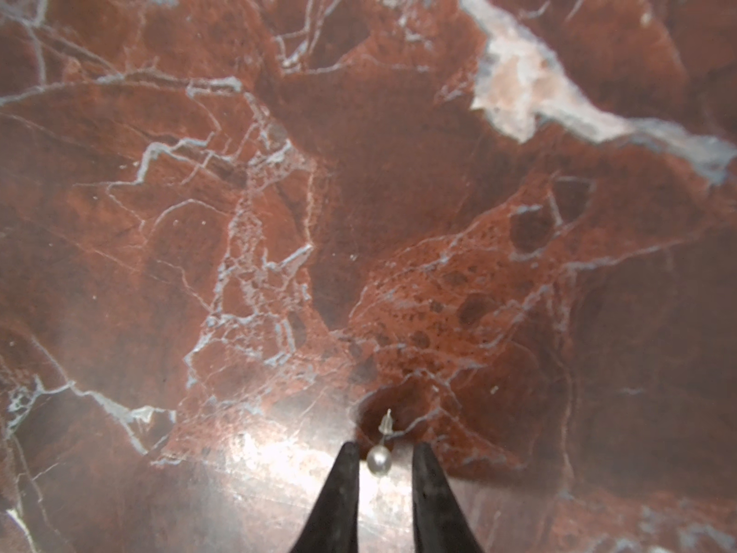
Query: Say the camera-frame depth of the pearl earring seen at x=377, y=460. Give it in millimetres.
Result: 97 millimetres.
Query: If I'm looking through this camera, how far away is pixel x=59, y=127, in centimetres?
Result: 11.1 centimetres.
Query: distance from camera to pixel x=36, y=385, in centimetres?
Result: 12.8 centimetres.
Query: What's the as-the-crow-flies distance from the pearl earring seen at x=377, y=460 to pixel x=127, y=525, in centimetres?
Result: 10.8 centimetres.
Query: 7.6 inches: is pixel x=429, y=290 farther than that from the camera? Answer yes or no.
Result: No.
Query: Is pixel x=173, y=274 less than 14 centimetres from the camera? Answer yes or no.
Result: Yes.
